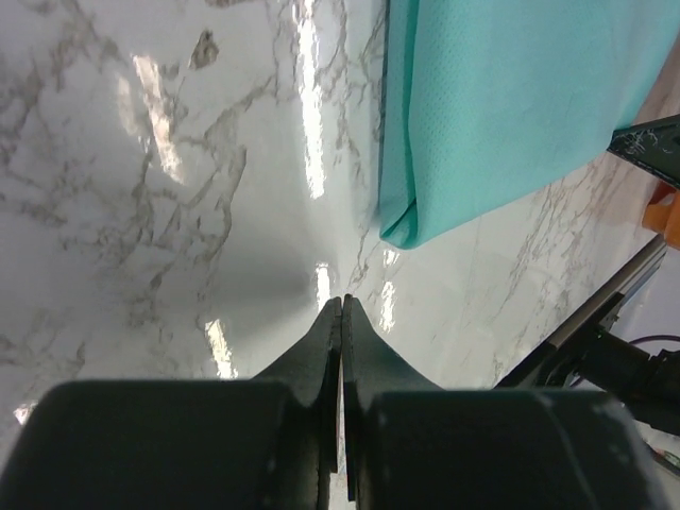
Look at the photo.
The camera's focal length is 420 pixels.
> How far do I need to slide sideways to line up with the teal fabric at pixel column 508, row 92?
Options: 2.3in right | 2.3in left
2.3in right
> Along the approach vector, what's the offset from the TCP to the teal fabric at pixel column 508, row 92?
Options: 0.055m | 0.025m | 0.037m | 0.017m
0.055m
